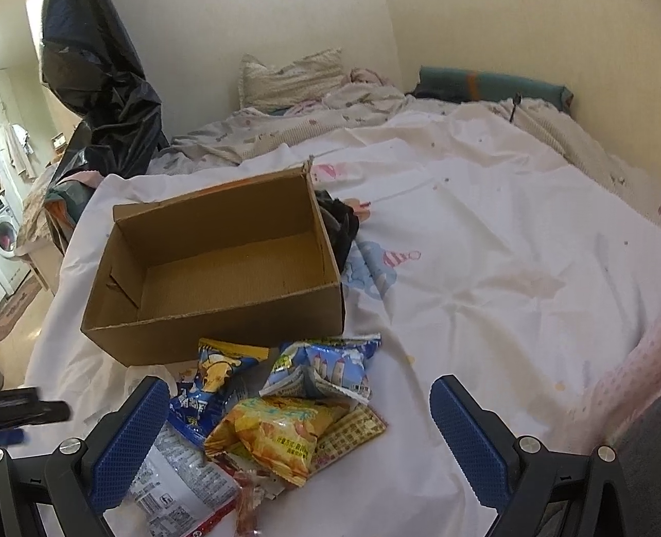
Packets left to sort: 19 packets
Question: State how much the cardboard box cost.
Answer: Can't tell from the photo.

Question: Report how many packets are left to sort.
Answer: There are 19 packets left to sort.

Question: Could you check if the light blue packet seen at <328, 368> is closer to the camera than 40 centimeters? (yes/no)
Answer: Yes.

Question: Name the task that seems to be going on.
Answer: Probably packing snack packets into a box.

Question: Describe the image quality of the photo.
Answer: The photo is somewhat soft and grainy, but the main objects are still recognisable.

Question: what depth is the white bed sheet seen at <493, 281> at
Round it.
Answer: ~34 centimeters.

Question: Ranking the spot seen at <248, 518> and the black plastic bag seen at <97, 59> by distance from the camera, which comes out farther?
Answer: The black plastic bag.

